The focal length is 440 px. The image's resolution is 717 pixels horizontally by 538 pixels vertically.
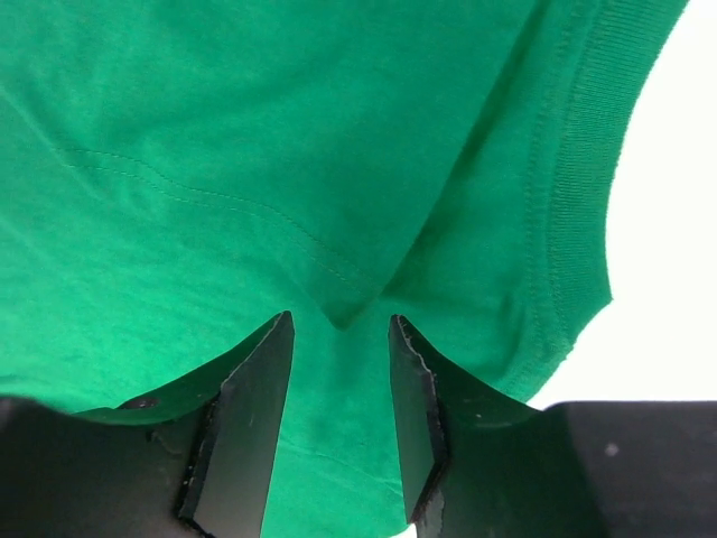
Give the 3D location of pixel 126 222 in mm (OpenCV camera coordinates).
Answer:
(-101, -23, 189)

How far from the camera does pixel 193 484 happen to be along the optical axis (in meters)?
0.06

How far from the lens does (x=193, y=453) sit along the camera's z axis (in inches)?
2.41

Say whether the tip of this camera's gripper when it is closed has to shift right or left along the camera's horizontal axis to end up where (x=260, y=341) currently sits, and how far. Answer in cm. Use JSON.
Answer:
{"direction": "left", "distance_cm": 2.0}

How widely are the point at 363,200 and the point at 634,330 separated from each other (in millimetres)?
107

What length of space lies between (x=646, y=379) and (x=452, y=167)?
110 millimetres

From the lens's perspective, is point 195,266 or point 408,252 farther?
point 195,266

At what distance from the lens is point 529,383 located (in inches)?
6.41

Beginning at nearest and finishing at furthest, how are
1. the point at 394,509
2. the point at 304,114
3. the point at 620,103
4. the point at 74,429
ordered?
the point at 74,429 → the point at 620,103 → the point at 304,114 → the point at 394,509

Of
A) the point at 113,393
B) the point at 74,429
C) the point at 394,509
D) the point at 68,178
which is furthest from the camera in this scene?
the point at 113,393

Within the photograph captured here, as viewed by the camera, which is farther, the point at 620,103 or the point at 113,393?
the point at 113,393

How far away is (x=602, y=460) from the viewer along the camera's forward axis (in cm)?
3.2

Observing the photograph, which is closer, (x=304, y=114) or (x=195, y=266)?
(x=304, y=114)

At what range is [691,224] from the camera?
13.4cm

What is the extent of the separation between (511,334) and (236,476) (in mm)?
109

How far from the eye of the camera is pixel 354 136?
13.9 centimetres

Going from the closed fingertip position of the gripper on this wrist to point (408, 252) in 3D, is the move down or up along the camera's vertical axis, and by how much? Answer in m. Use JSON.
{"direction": "up", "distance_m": 0.025}

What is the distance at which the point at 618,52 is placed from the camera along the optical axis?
114mm

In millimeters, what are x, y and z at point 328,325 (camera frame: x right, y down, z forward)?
(-12, 20, 178)

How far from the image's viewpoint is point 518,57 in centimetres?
12.2

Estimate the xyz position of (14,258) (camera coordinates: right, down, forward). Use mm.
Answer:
(-174, -9, 219)

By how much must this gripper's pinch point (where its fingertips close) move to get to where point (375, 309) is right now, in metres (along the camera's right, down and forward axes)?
(0.013, -0.003, 0.022)

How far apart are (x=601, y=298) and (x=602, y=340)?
24 mm

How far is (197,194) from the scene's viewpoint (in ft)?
0.54

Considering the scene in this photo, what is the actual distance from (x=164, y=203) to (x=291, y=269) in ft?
0.19

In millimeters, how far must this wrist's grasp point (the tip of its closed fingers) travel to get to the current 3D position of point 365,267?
24

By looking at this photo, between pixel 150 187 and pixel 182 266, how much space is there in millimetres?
38
